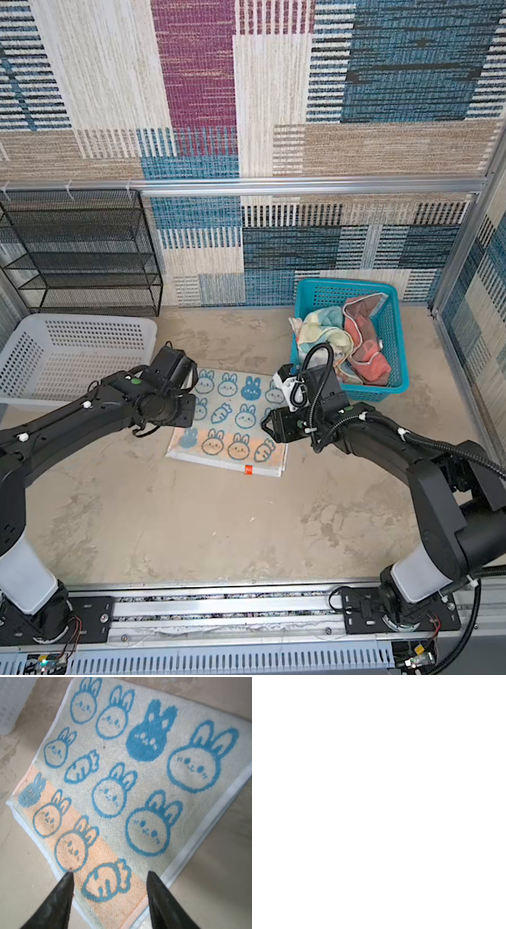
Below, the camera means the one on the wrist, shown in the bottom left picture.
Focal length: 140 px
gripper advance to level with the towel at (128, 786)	10.3 cm
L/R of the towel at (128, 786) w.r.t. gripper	right
